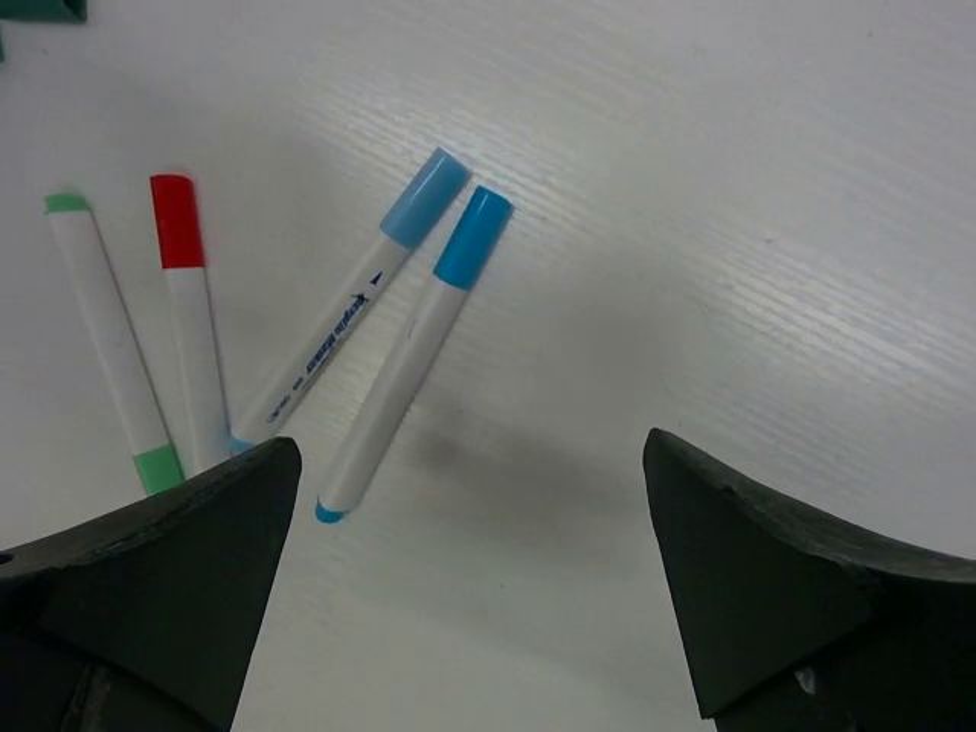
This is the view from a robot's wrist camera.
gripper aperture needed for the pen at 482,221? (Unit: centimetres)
1.3 cm

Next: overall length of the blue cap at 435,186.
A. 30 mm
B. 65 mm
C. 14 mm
A

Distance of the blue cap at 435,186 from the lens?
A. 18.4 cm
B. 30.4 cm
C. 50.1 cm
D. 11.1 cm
A

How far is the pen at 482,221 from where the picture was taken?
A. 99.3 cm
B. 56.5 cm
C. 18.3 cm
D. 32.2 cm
C

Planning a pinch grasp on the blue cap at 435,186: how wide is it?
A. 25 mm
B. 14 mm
B

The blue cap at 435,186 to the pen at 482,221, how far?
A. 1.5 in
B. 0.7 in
B

